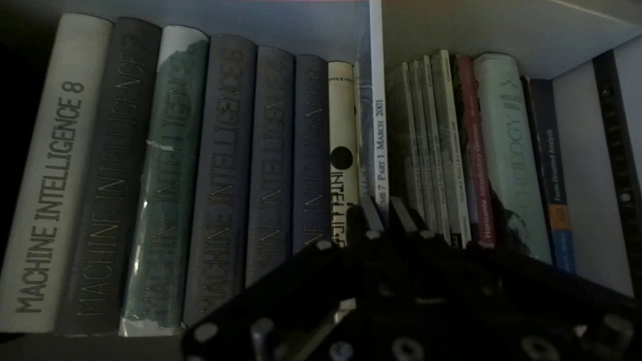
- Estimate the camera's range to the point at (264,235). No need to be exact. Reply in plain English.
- 30 centimeters, roughly.
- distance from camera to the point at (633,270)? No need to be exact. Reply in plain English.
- About 29 centimeters.
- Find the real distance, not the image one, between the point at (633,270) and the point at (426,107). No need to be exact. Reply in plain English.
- That's roughly 22 centimeters.
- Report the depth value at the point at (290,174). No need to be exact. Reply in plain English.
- The camera is 32 centimeters from the point at (290,174).
